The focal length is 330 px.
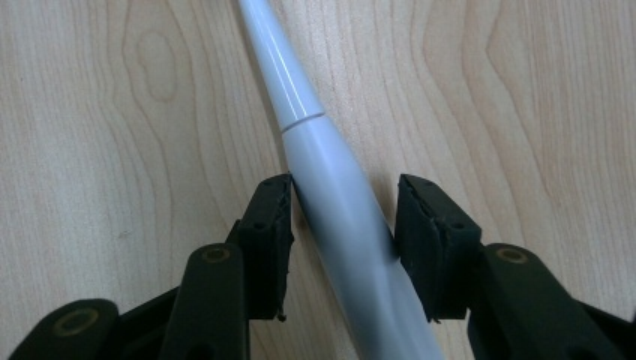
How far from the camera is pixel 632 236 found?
12.7cm

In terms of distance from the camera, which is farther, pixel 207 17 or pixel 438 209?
pixel 207 17

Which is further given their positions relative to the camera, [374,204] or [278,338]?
[278,338]

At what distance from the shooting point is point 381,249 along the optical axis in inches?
3.57

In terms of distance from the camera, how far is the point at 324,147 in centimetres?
9.1

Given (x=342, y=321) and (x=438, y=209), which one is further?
(x=342, y=321)

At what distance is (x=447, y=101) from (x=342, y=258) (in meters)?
0.073

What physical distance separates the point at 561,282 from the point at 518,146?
56 mm

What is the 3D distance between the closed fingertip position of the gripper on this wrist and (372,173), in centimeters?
1.8

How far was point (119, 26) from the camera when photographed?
11.3cm

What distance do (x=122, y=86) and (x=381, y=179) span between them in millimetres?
98

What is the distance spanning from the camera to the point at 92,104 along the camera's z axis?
0.113 metres

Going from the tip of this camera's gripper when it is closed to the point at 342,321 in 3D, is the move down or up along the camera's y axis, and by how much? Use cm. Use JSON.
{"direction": "down", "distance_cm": 4.4}

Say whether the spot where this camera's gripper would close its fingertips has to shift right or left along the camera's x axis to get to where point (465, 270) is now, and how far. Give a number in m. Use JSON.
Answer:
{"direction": "right", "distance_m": 0.024}

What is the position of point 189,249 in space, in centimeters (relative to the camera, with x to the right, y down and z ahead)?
(-4.5, 2.5, 11.6)

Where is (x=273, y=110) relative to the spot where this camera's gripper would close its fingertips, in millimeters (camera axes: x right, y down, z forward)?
(-24, -34, 5)

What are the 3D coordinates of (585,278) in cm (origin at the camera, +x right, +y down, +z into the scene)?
(10.5, 3.8, 12.6)

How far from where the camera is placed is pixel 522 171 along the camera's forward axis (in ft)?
0.406

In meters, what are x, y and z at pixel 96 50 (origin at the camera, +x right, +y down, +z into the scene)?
(-0.077, -0.046, 0.112)

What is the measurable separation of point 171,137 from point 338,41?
0.069 meters

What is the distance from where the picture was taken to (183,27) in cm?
11.4

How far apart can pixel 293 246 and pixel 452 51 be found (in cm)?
9.3

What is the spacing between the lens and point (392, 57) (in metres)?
0.119

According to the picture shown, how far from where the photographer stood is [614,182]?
12.6 cm

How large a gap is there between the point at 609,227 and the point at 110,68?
0.196m
